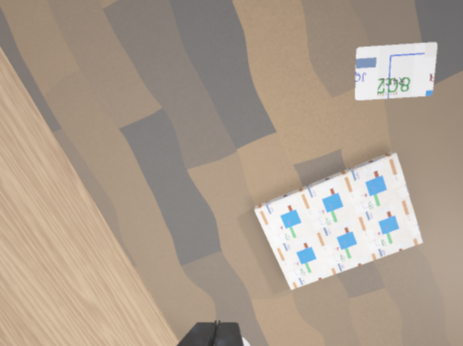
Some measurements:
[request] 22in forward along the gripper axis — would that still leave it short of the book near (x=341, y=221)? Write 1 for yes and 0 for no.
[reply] 0
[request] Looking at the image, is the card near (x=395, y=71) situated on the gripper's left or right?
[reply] right
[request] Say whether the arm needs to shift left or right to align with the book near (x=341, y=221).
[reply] right
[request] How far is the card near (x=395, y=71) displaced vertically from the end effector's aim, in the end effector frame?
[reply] up 4.2in
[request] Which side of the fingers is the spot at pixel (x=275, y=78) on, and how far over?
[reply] right 0.9in
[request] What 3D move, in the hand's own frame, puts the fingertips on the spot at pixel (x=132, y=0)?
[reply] left 5.0in, up 6.9in, forward 11.8in
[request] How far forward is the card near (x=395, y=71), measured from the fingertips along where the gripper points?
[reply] 11.8in
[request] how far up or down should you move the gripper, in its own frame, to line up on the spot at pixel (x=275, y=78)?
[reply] up 3.9in
